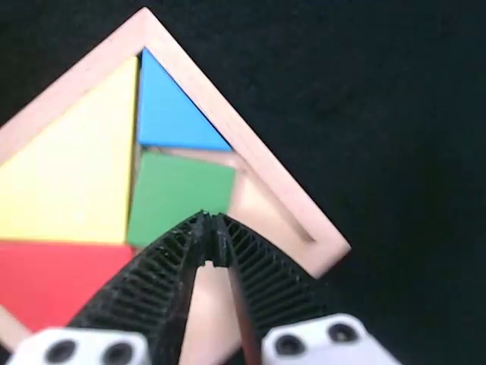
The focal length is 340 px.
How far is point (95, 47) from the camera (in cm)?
12.7
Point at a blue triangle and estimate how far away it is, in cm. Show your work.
Location: (171, 106)
Edge pixels: (138, 142), (189, 98)
Span in the image = sqrt((189 - 138)^2 + (142 - 98)^2) = 67 px
True span ≈ 2.5 cm
Depth = focal length * true span / span in the image = 340 * 2.5 / 67 = 12.7 cm
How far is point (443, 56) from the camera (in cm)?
14.4
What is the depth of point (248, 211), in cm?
13.9
